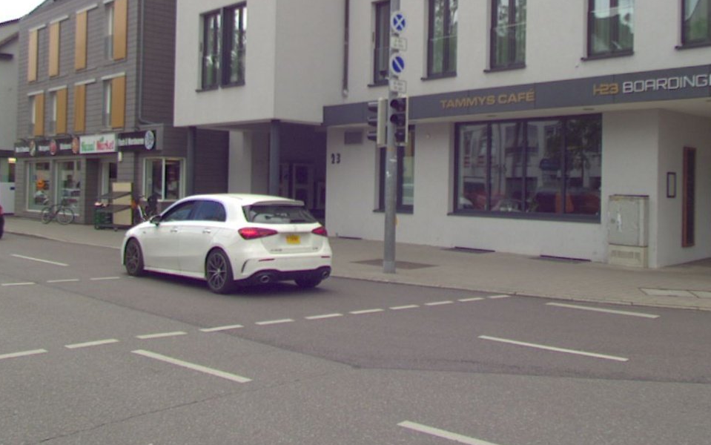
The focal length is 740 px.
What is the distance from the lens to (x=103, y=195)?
28.5 meters

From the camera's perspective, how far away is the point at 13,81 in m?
37.1

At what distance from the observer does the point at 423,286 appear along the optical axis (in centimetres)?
1259

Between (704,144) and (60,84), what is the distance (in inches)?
965

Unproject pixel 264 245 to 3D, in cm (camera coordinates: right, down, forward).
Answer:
(-120, 29, 974)

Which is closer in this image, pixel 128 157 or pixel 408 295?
pixel 408 295

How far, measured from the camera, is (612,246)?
15.6 meters

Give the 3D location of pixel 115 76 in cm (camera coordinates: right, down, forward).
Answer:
(-875, -518, 2641)

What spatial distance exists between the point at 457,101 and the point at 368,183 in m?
4.53

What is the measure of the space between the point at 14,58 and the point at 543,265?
3135 cm

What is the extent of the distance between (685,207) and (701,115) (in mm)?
1892

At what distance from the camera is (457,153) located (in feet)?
62.0

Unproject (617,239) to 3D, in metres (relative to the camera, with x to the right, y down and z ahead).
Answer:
(5.35, 0.33, 15.37)

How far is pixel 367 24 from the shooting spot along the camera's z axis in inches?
819

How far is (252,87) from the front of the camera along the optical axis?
20463 mm

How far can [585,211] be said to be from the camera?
59.5 feet

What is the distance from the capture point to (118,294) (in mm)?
10877

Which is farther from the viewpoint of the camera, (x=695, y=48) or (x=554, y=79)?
(x=554, y=79)

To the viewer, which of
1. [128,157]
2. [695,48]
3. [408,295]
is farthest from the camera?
[128,157]

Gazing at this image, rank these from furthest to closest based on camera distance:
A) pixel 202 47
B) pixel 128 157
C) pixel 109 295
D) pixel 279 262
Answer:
pixel 128 157 > pixel 202 47 > pixel 109 295 > pixel 279 262

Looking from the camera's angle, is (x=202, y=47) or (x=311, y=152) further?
(x=311, y=152)

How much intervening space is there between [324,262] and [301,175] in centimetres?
1731

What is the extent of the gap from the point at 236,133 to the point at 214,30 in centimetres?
357
